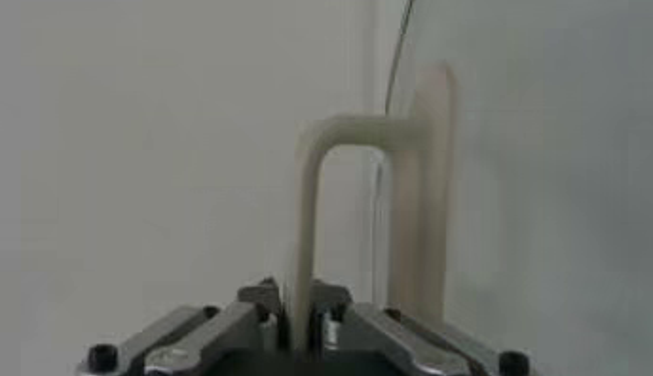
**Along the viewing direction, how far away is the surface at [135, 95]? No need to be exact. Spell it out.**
fifty-four centimetres

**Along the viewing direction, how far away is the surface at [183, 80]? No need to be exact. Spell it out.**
fifty-five centimetres

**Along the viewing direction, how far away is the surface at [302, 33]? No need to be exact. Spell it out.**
fifty-six centimetres

